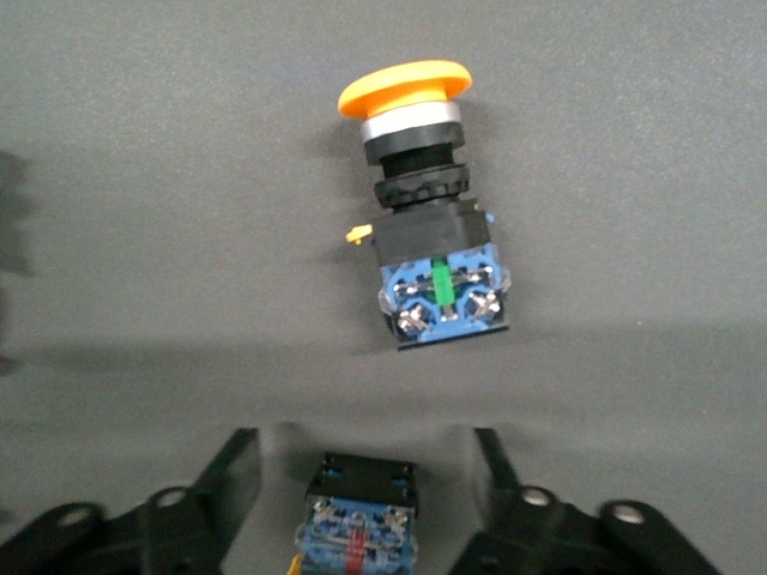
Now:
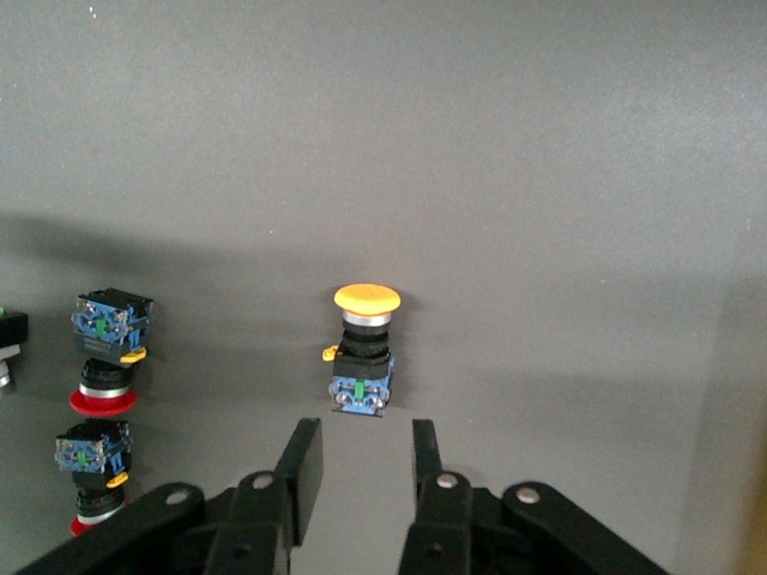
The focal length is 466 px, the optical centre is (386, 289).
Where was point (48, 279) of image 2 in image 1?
out of view
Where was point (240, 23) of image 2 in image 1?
out of view
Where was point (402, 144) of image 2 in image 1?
out of view
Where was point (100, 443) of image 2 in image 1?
out of view
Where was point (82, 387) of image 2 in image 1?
out of view
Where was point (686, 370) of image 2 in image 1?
out of view
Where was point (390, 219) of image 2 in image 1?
out of view
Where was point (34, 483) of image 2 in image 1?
out of view
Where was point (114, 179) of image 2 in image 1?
out of view
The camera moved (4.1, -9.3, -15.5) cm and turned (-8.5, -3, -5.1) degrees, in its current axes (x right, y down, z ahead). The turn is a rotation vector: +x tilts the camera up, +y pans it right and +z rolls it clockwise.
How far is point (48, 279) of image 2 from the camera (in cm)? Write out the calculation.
In image 1: out of view, so can't triangulate
Depth ≈ 31.6 cm
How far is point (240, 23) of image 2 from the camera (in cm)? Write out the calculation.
In image 1: out of view, so can't triangulate
Depth ≈ 26.3 cm
